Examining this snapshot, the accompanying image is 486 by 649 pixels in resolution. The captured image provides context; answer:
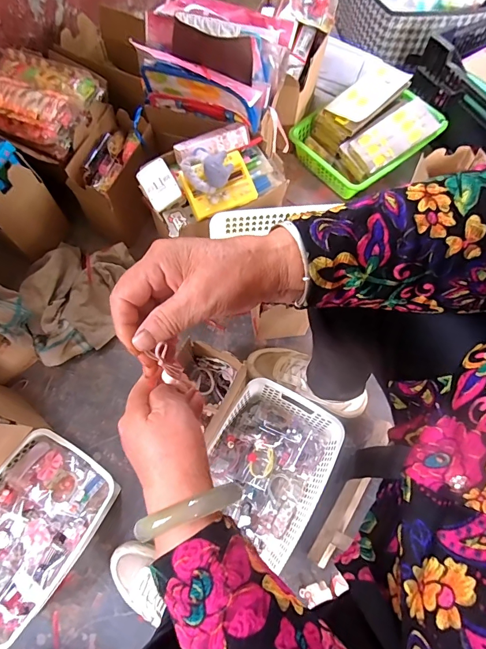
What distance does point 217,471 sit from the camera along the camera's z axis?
66.3cm

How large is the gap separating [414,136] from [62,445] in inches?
40.05

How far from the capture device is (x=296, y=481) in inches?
26.45

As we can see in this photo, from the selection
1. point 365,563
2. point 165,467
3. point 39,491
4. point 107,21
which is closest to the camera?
point 165,467

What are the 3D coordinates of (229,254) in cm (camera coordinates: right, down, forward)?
(-1.0, -4.4, 24.8)

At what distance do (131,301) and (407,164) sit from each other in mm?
927

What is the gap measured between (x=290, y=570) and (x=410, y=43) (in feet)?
4.08

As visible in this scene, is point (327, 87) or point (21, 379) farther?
point (327, 87)

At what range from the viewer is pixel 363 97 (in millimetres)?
939

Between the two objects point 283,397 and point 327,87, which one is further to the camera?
point 327,87

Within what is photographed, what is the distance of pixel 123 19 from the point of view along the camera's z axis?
916 mm

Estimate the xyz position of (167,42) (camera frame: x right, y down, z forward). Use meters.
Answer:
(-0.142, -0.510, 0.727)

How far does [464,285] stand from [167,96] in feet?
2.18

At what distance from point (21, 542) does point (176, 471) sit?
0.53 meters

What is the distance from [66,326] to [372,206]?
0.67m

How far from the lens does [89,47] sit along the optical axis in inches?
36.28

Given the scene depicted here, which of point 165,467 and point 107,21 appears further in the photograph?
point 107,21

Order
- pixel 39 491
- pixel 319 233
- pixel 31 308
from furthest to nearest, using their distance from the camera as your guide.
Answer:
1. pixel 31 308
2. pixel 39 491
3. pixel 319 233

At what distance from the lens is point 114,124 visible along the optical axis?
0.85 meters

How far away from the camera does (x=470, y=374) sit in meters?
0.27

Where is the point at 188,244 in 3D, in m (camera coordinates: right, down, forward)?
(-0.037, -0.050, 0.249)

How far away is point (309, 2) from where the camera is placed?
33.35 inches

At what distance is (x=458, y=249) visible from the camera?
0.29 m
